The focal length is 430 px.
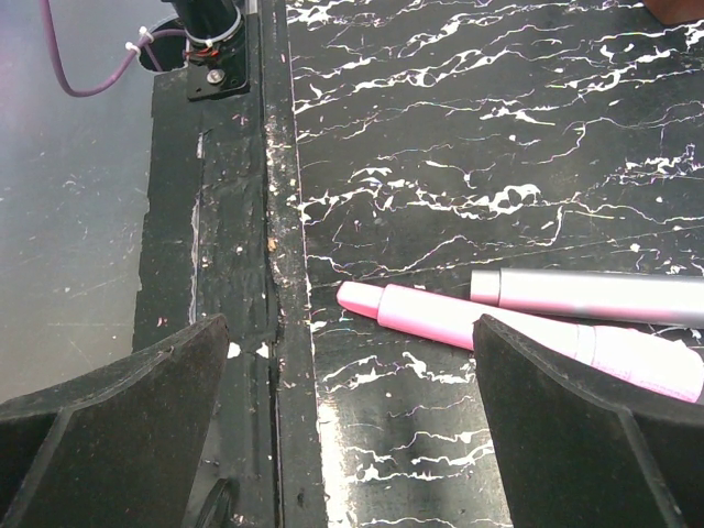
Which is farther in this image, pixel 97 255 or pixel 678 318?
pixel 97 255

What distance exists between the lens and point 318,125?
0.424 meters

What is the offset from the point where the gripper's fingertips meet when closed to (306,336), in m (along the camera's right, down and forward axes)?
(-0.036, 0.035, 0.201)

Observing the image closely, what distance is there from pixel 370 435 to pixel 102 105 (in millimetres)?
465

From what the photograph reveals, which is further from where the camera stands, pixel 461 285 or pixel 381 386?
pixel 461 285

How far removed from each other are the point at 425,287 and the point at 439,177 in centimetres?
10.4

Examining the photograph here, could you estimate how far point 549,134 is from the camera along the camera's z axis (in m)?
0.378

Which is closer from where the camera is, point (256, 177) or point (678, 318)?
point (678, 318)

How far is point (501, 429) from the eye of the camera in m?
0.121

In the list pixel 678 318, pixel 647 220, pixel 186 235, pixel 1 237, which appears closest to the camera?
pixel 678 318

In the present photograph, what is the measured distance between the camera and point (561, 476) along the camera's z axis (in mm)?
87

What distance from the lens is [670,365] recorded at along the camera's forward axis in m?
0.255

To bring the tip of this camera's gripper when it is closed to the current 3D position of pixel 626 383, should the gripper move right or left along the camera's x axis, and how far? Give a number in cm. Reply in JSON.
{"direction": "right", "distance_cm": 5.8}

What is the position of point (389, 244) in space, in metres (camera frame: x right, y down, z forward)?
(0.031, -0.020, 0.361)

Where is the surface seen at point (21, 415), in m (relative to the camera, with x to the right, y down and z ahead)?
(-0.050, 0.022, 0.064)

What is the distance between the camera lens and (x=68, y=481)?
66 mm

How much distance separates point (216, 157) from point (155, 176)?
64mm

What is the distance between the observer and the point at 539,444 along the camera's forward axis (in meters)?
0.097

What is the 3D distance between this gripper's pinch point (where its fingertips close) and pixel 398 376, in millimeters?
182

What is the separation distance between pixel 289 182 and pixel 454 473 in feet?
0.939

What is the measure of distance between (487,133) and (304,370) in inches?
10.34

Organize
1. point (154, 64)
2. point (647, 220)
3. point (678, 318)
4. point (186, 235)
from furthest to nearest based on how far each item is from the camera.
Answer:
point (154, 64)
point (186, 235)
point (647, 220)
point (678, 318)

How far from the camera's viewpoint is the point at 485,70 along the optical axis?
0.418m

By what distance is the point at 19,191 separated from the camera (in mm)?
457

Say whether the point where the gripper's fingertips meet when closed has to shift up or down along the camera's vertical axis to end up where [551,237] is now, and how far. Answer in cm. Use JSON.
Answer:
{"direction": "up", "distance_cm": 4.5}

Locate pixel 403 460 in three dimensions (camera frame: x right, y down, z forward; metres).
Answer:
(0.035, 0.132, 0.295)

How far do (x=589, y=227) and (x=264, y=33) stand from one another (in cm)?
41.1
